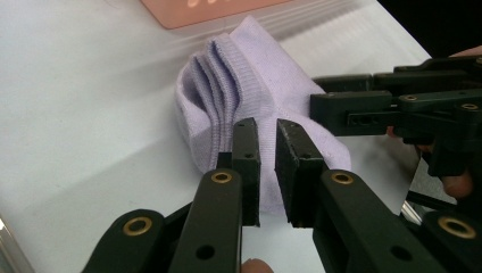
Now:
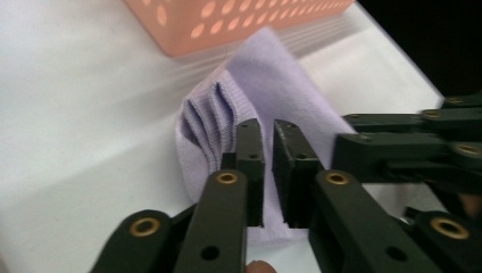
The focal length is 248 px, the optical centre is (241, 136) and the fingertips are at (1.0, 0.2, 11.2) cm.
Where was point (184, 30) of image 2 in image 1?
[179, 2]
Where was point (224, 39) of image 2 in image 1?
[221, 12]
